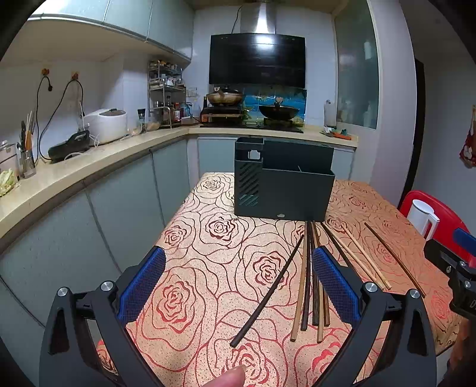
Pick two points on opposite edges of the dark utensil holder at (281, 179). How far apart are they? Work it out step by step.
Actual span ≈ 16.8 cm
Edge pixels: (280, 218), (286, 141)
Span in pixels = √((286 − 280)² + (218 − 141)²) = 77 px
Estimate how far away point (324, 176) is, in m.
0.339
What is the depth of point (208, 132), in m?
1.188
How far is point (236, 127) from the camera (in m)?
1.215
